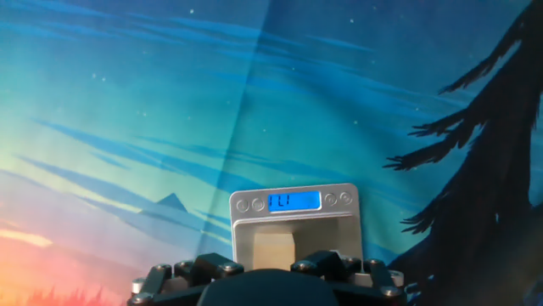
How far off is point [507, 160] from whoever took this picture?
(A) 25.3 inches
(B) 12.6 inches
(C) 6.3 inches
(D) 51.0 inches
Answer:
B
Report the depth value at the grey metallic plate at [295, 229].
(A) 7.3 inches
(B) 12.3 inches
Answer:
B
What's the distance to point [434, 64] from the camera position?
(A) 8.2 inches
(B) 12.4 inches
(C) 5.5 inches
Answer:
B
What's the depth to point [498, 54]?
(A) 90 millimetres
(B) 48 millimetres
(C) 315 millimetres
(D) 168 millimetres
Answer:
C
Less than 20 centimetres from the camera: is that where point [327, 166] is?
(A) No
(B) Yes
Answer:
A
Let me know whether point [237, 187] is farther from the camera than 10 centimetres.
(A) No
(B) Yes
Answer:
B
